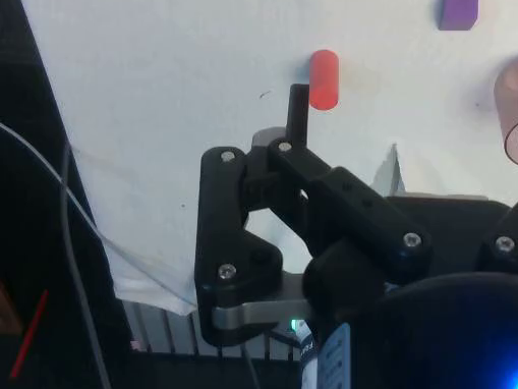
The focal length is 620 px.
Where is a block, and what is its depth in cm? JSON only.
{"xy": [460, 8], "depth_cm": 54.2}
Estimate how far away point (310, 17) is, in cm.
58.2
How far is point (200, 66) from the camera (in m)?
0.628
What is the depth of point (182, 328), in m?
1.011
